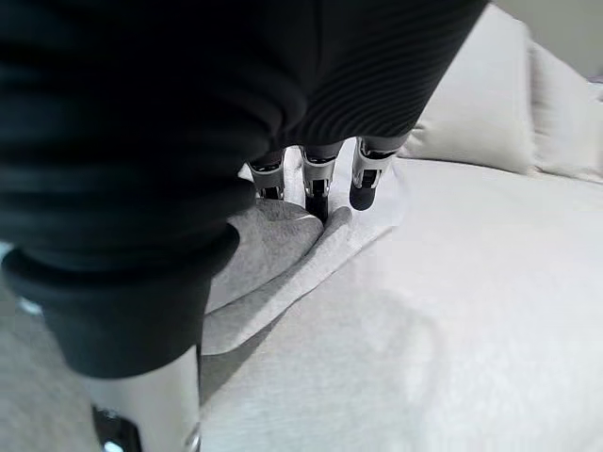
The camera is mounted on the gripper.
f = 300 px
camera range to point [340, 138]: 99 mm
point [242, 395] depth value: 121 mm
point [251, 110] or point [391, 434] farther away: point [391, 434]
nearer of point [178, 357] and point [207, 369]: point [178, 357]
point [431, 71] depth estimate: 77 mm
